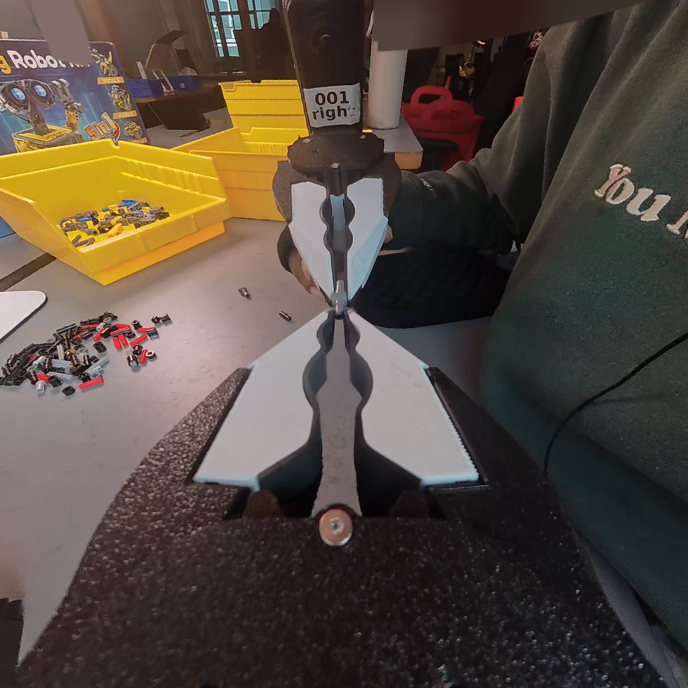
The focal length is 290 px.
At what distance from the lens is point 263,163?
0.426 metres

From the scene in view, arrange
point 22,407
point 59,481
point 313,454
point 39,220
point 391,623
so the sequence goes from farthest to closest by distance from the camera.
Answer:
point 39,220
point 22,407
point 59,481
point 313,454
point 391,623

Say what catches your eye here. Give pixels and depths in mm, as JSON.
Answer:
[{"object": "pin", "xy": [338, 298], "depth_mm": 156}, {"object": "blue kit box", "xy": [66, 96], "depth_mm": 465}]

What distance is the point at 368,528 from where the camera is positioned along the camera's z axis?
0.052 m

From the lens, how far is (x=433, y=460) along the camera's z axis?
6.8cm

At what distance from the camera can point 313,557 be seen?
0.158 ft

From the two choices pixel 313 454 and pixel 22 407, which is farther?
pixel 22 407

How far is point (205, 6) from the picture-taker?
139.55 inches

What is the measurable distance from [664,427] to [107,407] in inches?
13.49

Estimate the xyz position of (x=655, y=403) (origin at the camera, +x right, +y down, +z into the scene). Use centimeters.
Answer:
(13.8, 2.6, 12.7)

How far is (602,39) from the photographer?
20.2 centimetres

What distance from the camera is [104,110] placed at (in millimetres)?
509

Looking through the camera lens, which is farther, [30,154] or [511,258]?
[30,154]

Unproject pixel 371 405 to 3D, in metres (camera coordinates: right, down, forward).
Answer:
(0.008, 0.018, 0.083)

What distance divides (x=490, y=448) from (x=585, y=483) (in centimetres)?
13.7

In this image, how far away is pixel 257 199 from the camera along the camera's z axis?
1.553 ft

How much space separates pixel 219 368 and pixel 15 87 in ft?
1.834

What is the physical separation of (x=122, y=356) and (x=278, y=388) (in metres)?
0.261
